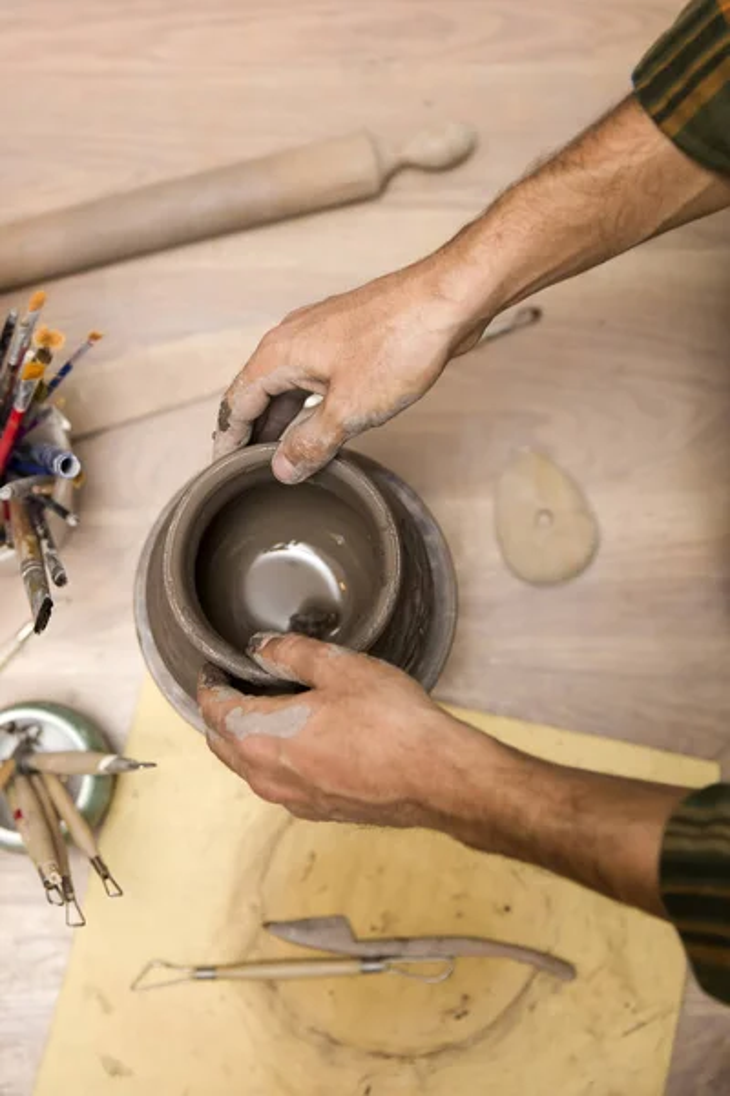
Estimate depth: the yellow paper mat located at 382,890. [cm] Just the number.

92.9

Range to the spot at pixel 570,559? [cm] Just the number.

96.4

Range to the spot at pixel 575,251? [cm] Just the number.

83.7

